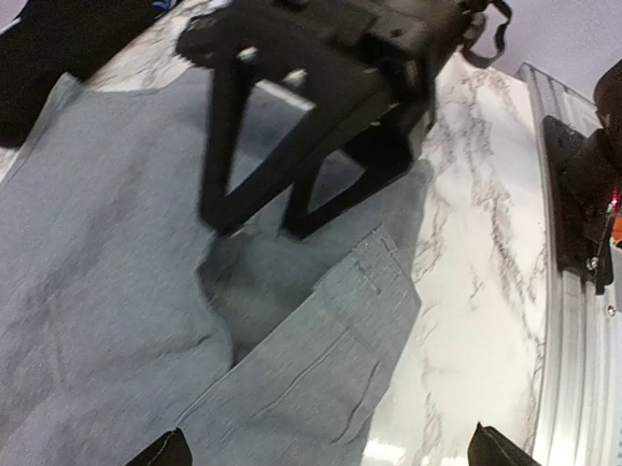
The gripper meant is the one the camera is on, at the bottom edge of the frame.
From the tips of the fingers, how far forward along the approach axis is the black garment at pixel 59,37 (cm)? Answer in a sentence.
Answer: The approach depth from the fingertips to the black garment at pixel 59,37 is about 26.5 cm.
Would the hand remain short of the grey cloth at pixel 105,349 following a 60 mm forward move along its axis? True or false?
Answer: True
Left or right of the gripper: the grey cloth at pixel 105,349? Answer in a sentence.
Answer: Relative to the end effector, the grey cloth at pixel 105,349 falls on the left.
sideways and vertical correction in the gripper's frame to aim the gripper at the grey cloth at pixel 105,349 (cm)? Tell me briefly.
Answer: It's 12.9 cm to the left and 3.2 cm down.
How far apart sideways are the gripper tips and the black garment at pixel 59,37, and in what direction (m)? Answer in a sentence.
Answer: The lateral shift required before the jaws line up with the black garment at pixel 59,37 is 0.278 m to the left.
